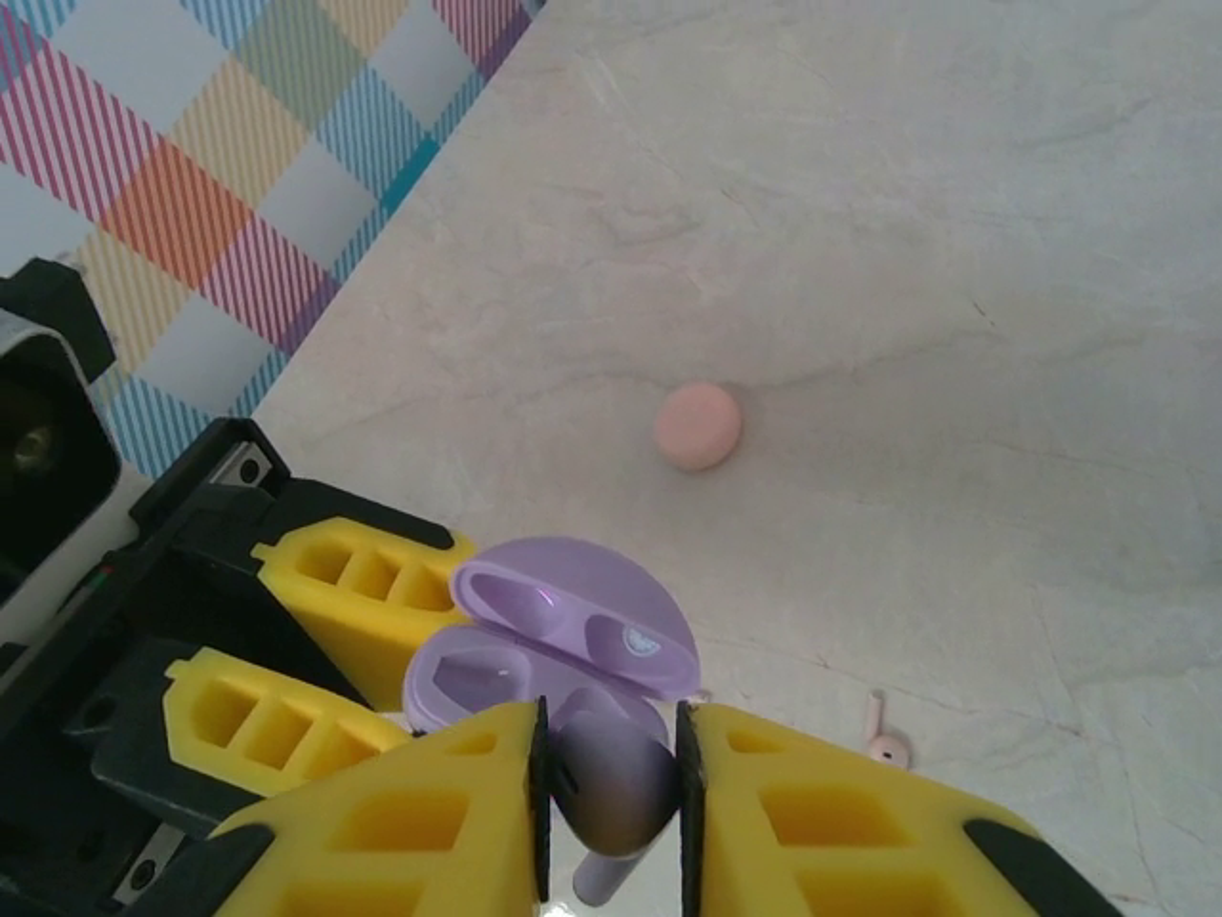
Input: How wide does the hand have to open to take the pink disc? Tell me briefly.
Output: About 0.048 metres across.
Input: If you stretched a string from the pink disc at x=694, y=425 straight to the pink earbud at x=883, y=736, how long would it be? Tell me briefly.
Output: Around 0.177 metres, point to point.
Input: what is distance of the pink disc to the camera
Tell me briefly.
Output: Close to 0.405 metres.
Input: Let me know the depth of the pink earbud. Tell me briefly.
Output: Looks like 0.312 metres.
